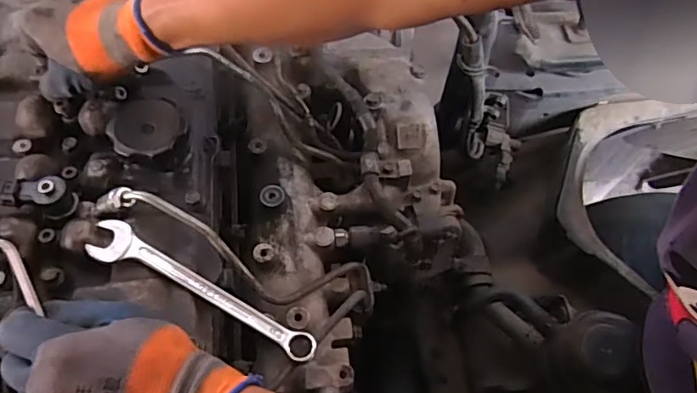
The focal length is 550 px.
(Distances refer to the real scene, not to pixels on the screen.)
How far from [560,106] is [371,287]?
36.9cm

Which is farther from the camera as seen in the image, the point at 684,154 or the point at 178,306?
the point at 684,154

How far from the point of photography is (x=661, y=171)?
114.4 centimetres

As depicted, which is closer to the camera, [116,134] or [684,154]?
[116,134]

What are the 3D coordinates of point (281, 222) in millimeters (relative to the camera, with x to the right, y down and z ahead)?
(-64, 25, 524)

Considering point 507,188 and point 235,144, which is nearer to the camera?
point 235,144

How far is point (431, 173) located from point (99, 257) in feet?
1.08

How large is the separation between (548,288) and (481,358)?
12.8 cm

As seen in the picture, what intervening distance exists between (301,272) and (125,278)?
0.15 metres

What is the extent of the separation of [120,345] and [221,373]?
6.4 centimetres

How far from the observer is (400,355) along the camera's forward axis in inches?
27.69

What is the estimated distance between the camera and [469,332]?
747 millimetres

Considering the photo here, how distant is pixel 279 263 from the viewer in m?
0.51

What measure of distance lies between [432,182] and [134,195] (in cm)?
29.7

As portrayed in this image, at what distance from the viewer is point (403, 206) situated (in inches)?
22.73

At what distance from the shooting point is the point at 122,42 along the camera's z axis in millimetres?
438

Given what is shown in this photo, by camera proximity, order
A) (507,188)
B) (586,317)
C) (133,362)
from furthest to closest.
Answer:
(507,188)
(586,317)
(133,362)

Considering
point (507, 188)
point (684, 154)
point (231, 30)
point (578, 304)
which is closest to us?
point (231, 30)

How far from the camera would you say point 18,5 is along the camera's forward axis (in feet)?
1.95

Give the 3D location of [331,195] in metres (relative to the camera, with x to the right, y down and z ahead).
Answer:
(-0.017, -0.001, 0.550)

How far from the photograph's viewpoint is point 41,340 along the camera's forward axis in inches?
13.17

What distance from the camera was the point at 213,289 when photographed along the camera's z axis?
1.459 feet

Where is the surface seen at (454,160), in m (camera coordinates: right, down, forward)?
(0.154, -0.052, 0.797)
